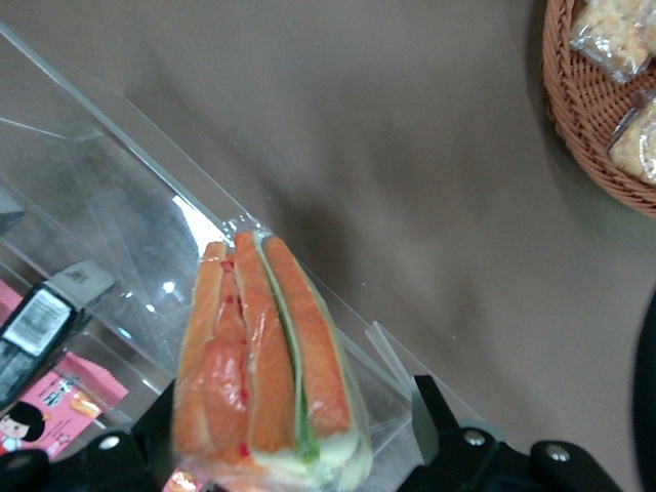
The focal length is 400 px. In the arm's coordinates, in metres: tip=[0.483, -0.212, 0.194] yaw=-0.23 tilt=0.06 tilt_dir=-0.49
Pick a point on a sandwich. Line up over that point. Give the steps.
Sandwich: pixel (268, 368)
Spot straight below the gripper: (307, 382)
Offset right in the image ≈ -0.012 m
Offset up in the image ≈ 0.018 m
Image right, in the arm's axes = (cos(yaw), sin(yaw)) = (cos(-0.23), sin(-0.23)) = (0.974, -0.228)
Image up, in the arm's axes = (-sin(yaw), cos(yaw)) = (0.228, 0.974)
Move = offset right * image right + offset up * image up = -0.012 * (0.974, -0.228) + 0.018 * (0.228, 0.974) = (-0.008, 0.020) m
New position = tip + move = (0.483, -0.212) + (-0.008, 0.020) = (0.475, -0.192) m
Length of the move = sqrt((-0.008)^2 + 0.020^2) = 0.022 m
Lined up before the move (within 0.02 m)? 0.022 >= 0.02, so no
